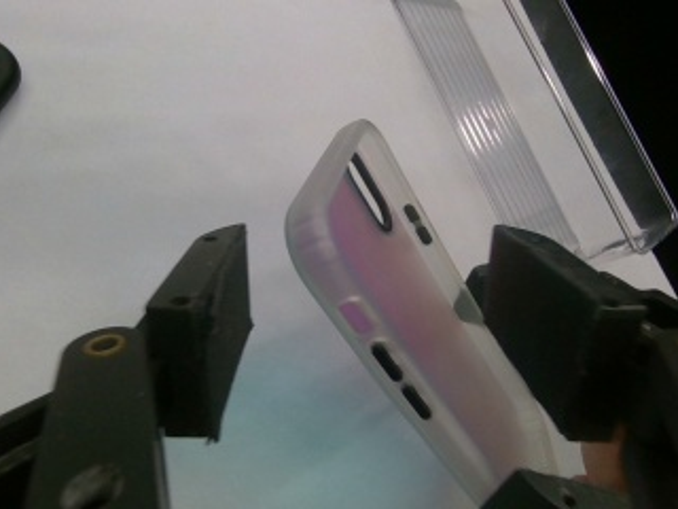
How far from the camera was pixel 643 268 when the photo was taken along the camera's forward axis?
449 millimetres

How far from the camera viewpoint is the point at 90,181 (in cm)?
17.9

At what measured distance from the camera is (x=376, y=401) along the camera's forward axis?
0.23 metres

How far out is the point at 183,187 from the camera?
0.20 meters

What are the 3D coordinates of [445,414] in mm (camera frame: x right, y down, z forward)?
(25, 37, 107)

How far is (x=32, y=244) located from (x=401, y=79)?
256 mm

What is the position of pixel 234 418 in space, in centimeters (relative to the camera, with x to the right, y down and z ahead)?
(-4.2, 6.6, 18.2)

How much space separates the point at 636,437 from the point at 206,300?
7.0 centimetres

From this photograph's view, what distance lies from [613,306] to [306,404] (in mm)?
154

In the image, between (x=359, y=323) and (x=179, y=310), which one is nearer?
(x=179, y=310)

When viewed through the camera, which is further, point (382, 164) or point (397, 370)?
point (382, 164)

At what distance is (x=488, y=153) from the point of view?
0.36 meters

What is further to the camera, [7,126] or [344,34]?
[344,34]

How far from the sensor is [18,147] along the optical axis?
16.8 cm

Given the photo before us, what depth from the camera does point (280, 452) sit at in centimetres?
18.9

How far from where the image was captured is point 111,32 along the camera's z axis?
207 millimetres

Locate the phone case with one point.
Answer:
(403, 308)

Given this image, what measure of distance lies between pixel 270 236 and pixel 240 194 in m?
0.03
